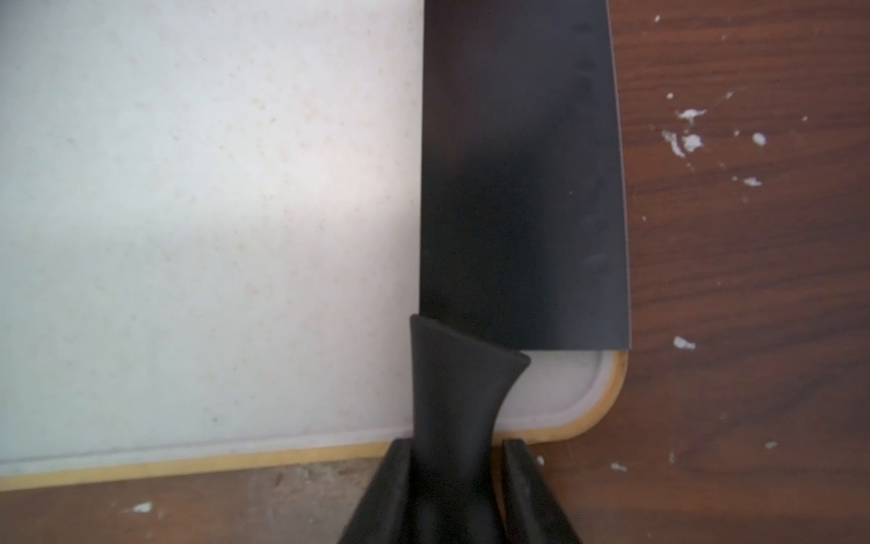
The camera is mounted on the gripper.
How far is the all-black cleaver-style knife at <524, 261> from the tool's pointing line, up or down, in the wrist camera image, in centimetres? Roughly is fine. 5 up
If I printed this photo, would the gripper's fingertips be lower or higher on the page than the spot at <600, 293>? lower
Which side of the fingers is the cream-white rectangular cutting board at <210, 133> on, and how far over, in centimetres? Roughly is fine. 9 to the left
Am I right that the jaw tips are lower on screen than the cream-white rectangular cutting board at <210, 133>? yes
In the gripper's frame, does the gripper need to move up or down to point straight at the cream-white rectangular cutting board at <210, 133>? up
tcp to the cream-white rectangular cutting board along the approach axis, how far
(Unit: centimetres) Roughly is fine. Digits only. 6
